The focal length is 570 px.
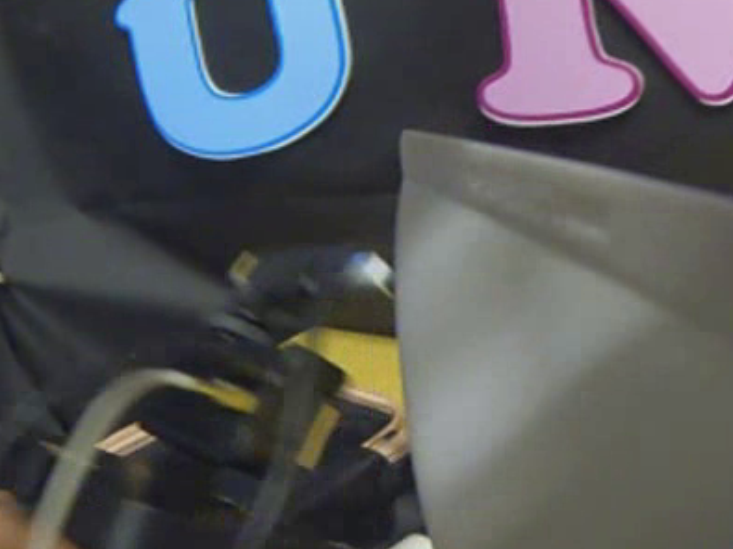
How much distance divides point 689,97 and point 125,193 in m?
0.66

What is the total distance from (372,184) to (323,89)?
0.11 meters

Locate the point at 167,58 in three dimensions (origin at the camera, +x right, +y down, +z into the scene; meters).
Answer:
(-0.248, -0.277, 0.539)

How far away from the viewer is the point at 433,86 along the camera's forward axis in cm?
40.0

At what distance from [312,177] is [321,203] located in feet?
0.10

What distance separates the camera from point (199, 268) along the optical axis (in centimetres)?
77.8

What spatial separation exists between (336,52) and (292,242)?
9.77 inches

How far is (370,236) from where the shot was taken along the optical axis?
53.3 cm

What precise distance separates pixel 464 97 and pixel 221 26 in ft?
0.90

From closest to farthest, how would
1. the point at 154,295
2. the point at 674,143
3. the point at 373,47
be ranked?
1. the point at 674,143
2. the point at 373,47
3. the point at 154,295

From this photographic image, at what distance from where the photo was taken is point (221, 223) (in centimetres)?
65.9

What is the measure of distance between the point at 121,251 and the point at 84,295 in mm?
114

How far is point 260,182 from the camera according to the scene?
0.57 meters

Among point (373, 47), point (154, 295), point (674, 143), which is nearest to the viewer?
point (674, 143)

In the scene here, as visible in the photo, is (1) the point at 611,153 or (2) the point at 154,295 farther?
(2) the point at 154,295

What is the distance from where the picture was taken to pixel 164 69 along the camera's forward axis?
0.55m

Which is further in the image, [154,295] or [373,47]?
[154,295]

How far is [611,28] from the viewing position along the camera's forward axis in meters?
0.30

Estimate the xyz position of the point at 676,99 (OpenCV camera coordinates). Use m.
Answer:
(0.182, -0.136, 0.301)

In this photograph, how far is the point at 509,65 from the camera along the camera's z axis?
1.165 feet

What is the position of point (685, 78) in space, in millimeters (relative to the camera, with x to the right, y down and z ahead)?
(182, -149, 289)

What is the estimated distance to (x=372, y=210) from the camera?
510 mm
